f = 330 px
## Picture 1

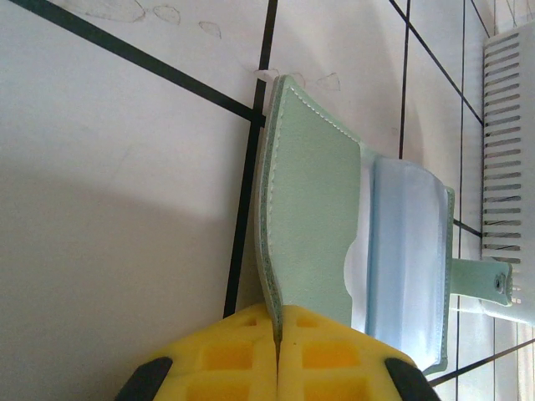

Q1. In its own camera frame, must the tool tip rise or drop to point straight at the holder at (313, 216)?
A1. Needs to go up.

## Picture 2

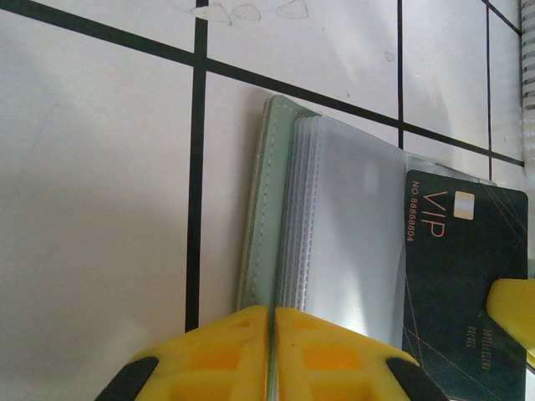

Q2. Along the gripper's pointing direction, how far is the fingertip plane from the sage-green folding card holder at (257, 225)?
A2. Roughly 0.015 m.

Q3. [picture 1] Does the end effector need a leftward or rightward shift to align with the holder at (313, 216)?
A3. Right, no doubt.

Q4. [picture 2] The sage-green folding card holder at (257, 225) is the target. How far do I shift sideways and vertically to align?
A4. Needs 0.004 m left and 0.023 m up to point at the sage-green folding card holder at (257, 225).

